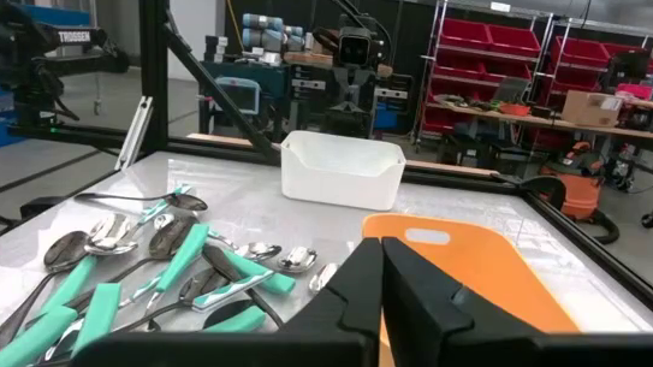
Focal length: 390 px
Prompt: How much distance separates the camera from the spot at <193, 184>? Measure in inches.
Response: The camera is 24.5 inches from the spot at <193, 184>.

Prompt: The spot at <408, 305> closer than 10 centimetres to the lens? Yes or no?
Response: Yes

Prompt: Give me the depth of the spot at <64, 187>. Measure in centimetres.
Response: The spot at <64, 187> sits about 256.5 centimetres away.

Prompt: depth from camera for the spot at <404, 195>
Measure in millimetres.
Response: Approximately 689 millimetres.

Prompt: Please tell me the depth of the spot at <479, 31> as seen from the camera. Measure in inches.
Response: Looks like 164.7 inches.

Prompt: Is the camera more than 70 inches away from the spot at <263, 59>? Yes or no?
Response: Yes

